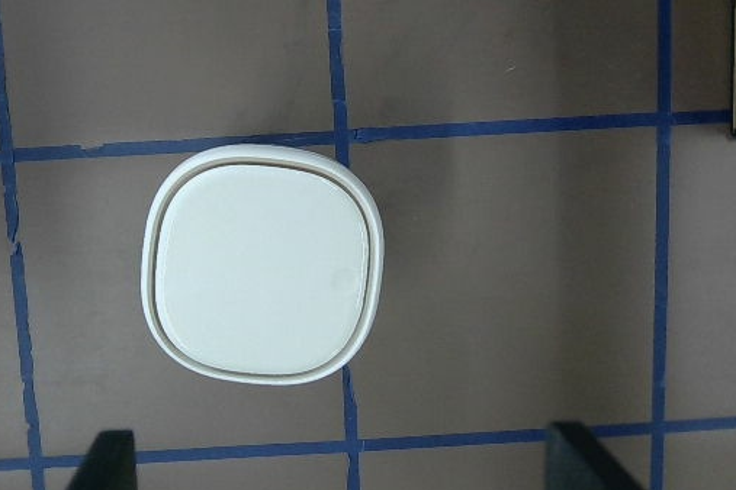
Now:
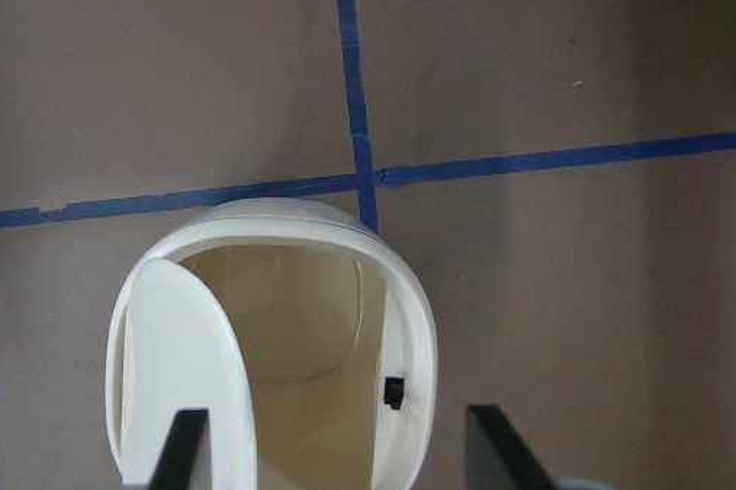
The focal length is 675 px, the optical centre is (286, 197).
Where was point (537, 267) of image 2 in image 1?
[473, 213]
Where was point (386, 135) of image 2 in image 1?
[359, 102]
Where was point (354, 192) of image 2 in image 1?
[333, 145]
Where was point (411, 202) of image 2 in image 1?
[376, 156]
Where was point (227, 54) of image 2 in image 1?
[237, 31]
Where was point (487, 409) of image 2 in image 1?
on the gripper
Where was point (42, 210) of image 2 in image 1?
[83, 147]
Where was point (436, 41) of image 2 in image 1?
[401, 29]
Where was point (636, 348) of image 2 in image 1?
[547, 281]
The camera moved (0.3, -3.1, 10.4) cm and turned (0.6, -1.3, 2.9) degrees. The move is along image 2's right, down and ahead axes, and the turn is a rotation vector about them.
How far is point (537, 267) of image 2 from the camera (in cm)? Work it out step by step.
Same point in image 1: (473, 213)
Lens distortion: small
With the camera's turn undone = (473, 213) rotated by (-0.6, 1.3, -2.9) degrees = (490, 210)
Parallax in y = 210 - 267 = -57 px
Pixels from centre = 210 - 197 = 13 px
Depth = (focal length · move down - pixels from centre · move ahead) / parallax = (675 · (-3.1) - 13 · 10.4) / (-57) = (-2092.5 - 135.2) / (-57) = -2227.7 / (-57) = 39.1 cm
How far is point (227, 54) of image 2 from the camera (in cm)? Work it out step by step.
Same point in image 1: (237, 31)
Lens distortion: small
With the camera's turn undone = (237, 31) rotated by (-0.6, 1.3, -2.9) degrees = (244, 41)
Parallax in x = 244 - 227 = 17 px
Pixels from centre = 244 - 286 = -42 px
Depth = (focal length · move right - pixels from centre · move ahead) / parallax = (675 · 0.3 - (-42) · 10.4) / 17 = (202.5 - (-436.8)) / 17 = 639.3 / 17 = 37.6 cm
